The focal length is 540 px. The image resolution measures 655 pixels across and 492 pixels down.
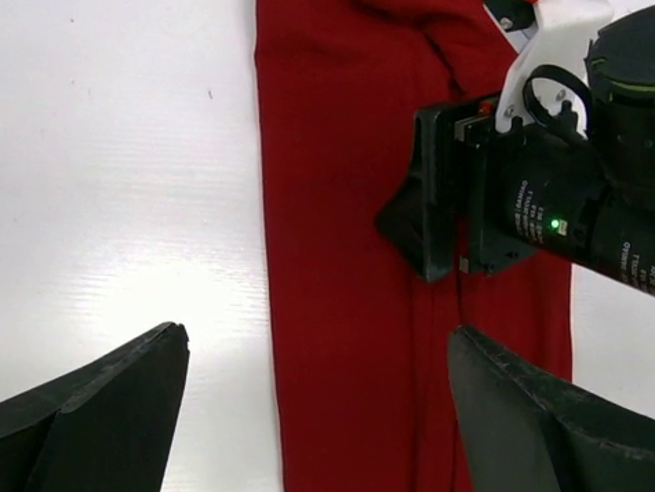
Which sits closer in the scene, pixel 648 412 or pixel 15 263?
pixel 15 263

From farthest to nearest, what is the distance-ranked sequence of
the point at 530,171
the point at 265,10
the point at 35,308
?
1. the point at 265,10
2. the point at 35,308
3. the point at 530,171

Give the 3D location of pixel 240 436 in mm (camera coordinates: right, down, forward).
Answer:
(-58, 128, 357)

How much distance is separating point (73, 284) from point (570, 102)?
12.64 inches

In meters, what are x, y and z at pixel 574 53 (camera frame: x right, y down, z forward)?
(0.113, -0.089, 0.248)

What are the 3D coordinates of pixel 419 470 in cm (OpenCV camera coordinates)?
(6.4, 15.6, 36.6)

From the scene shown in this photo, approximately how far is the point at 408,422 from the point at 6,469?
0.331 meters

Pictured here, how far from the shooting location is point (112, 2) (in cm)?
39.2

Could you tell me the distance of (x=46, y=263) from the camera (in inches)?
14.09

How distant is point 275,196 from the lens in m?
0.378

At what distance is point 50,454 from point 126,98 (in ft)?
1.134

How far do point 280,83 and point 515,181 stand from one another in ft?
0.628

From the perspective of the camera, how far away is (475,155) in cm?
26.7

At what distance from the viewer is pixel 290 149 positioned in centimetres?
38.3

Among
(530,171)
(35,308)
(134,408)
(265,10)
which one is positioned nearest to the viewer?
(134,408)

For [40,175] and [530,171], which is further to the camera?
[40,175]

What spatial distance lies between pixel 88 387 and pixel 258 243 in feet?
0.931

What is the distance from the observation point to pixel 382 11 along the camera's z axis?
40.4 centimetres

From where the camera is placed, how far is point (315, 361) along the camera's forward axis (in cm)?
36.7

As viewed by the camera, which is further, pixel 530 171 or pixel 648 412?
pixel 648 412

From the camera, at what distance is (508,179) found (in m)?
0.272

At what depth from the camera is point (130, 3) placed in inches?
15.48

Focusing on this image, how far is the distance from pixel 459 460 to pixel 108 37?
387mm
